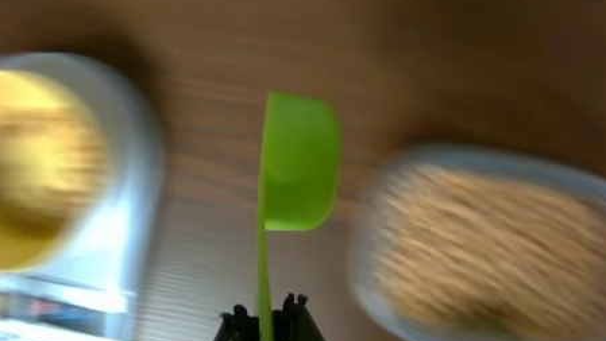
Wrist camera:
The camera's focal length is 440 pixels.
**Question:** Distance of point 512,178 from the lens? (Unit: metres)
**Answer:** 0.271 metres.

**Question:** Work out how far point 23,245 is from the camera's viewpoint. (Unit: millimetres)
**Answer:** 254 millimetres.

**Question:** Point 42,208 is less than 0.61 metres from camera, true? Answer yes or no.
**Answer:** Yes.

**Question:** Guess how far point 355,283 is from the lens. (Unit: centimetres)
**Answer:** 33.1 centimetres.

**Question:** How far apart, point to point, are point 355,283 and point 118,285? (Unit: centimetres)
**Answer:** 17.6 centimetres.

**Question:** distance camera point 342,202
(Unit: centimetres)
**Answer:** 33.0 centimetres.

